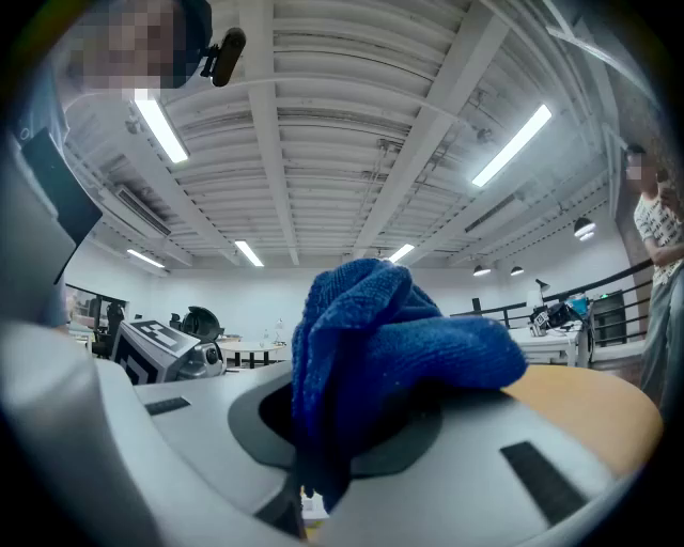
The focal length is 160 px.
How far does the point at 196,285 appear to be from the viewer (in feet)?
11.011

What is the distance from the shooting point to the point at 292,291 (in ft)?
12.404

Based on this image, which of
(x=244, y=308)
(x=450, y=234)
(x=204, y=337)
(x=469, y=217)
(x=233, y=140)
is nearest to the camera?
(x=204, y=337)

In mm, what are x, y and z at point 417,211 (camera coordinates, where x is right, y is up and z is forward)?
(1431, 1139, 2753)

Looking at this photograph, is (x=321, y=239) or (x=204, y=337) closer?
(x=204, y=337)

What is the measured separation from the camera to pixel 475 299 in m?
3.069

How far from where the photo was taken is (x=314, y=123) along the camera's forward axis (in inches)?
50.60

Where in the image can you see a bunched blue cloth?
(395,331)

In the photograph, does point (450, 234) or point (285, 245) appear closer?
point (450, 234)

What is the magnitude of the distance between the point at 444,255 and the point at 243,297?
5704mm

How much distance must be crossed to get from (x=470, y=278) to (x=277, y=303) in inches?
220.69

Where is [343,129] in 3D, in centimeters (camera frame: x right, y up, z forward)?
(2.9, 149.8, 137.9)

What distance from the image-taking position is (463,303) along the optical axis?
13.134 ft

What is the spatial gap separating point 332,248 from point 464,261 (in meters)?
3.973

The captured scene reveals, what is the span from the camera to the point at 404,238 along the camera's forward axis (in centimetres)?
365.9

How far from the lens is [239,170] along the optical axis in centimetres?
171.6

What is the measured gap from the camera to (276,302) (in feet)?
11.884

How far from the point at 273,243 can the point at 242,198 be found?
149.9cm
